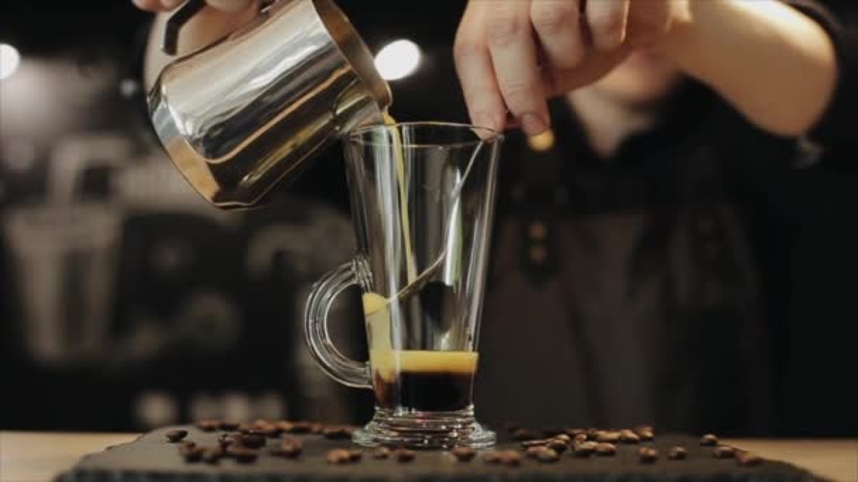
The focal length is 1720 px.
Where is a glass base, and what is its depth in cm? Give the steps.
Position in the image: (425, 430)
Edges: (356, 430), (493, 431)
Apparent size = √((493 − 356)² + (431 − 430)²) = 137 px
True size ≈ 6.3 cm
Distance = focal length × true size / apparent size = 1720 × 6.3 / 137 = 79.1 cm
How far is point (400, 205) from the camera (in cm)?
79.5
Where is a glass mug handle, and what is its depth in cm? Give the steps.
Position in the image: (322, 336)
Edges: (323, 276), (343, 384)
Apparent size = √((343 − 323)² + (384 − 276)²) = 110 px
True size ≈ 5.2 cm
Distance = focal length × true size / apparent size = 1720 × 5.2 / 110 = 81.3 cm
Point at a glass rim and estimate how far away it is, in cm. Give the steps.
Position in the image: (412, 145)
Edges: (349, 133), (503, 136)
Apparent size = √((503 − 349)² + (136 − 133)²) = 154 px
True size ≈ 7.3 cm
Distance = focal length × true size / apparent size = 1720 × 7.3 / 154 = 81.5 cm
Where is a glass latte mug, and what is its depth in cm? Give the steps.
Position in the image: (415, 278)
Edges: (407, 444), (424, 123)
Apparent size = √((424 − 407)² + (444 − 123)²) = 321 px
True size ≈ 15.0 cm
Distance = focal length × true size / apparent size = 1720 × 15.0 / 321 = 80.4 cm
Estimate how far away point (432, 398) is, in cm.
79.0
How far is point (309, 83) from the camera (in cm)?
82.5
